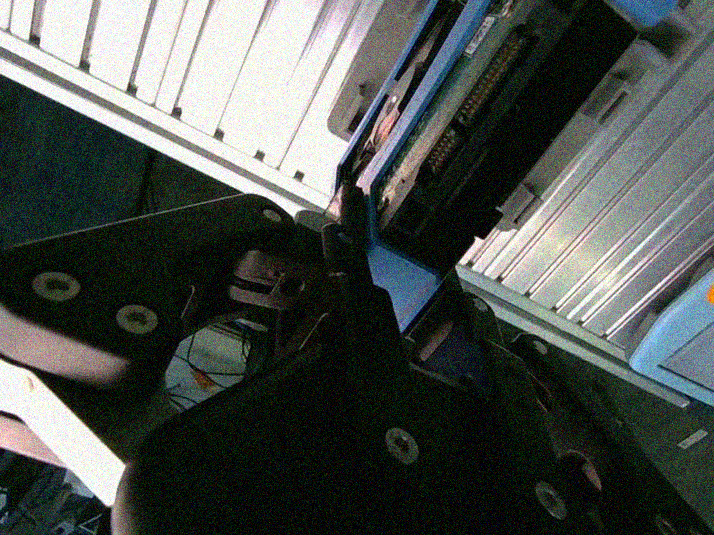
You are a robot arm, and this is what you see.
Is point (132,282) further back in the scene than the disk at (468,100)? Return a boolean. False
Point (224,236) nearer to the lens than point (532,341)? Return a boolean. True
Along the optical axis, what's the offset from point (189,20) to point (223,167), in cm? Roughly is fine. Depth difference is 6 centimeters.
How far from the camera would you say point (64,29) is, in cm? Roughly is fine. Close to 35 centimeters.
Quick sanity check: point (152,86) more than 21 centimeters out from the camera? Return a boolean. True
